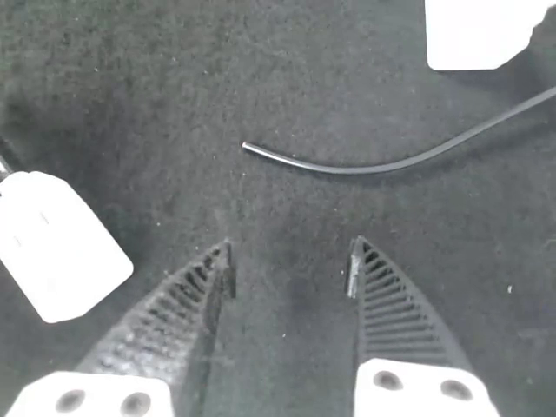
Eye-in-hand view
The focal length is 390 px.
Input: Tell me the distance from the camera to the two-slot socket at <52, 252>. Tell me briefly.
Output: The camera is 135 millimetres from the two-slot socket at <52, 252>.
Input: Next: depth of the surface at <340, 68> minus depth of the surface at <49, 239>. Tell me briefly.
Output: The gap is 21 millimetres.
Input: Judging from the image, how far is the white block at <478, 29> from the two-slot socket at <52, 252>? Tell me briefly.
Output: Best guess: 169 millimetres.
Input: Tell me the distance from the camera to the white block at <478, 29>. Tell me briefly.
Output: It's about 143 millimetres away.
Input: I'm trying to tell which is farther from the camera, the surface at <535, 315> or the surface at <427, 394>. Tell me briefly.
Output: the surface at <535, 315>
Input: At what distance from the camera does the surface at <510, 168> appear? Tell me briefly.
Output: I'd say 149 millimetres.
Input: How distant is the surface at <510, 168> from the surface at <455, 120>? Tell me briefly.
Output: About 27 millimetres, straight-line.
